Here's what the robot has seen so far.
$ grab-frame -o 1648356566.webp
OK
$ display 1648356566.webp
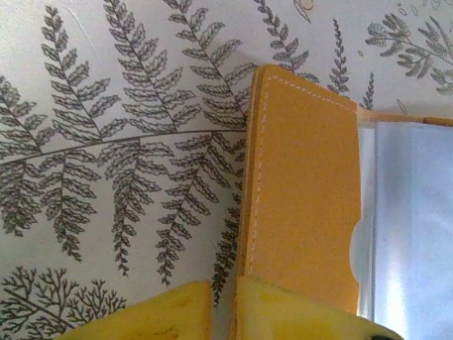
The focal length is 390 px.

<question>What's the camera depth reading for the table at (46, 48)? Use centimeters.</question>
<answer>9.1</answer>
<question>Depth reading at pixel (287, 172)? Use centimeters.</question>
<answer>10.8</answer>
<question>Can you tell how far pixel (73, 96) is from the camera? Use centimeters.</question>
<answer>9.4</answer>
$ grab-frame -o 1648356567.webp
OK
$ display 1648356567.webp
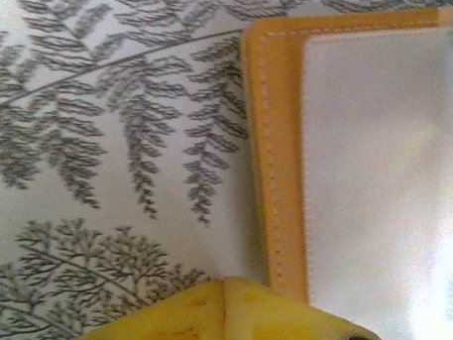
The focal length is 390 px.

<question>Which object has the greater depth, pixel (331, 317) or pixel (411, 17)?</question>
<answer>pixel (411, 17)</answer>
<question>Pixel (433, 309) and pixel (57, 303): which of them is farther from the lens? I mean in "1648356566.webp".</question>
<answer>pixel (433, 309)</answer>
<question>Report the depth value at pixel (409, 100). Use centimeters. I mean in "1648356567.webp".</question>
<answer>9.9</answer>
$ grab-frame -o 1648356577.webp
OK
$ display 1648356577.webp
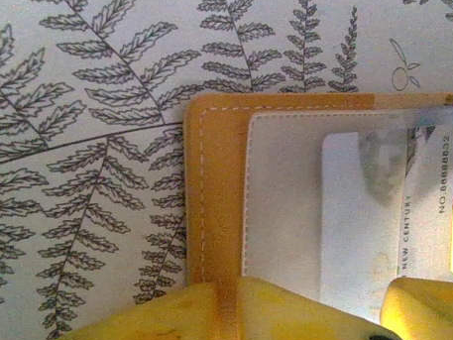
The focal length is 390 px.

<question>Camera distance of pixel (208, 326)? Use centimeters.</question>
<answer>7.1</answer>
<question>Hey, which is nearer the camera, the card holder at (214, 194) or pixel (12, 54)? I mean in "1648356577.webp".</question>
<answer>pixel (12, 54)</answer>
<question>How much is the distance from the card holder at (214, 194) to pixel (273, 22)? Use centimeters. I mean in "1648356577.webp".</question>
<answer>4.7</answer>
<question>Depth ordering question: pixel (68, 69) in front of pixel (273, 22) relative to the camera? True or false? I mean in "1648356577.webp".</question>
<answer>True</answer>
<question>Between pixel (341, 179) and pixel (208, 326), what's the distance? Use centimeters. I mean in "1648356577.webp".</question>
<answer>5.7</answer>
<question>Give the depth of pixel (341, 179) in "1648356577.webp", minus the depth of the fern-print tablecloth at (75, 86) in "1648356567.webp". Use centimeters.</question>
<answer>3.0</answer>
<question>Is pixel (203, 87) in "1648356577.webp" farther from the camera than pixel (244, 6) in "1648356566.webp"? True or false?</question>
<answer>False</answer>
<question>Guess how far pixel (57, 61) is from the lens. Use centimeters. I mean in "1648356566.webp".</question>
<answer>9.2</answer>
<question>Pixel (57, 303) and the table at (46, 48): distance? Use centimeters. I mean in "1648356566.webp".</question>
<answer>6.1</answer>
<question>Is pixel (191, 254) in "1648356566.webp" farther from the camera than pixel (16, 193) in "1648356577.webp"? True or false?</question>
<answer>True</answer>
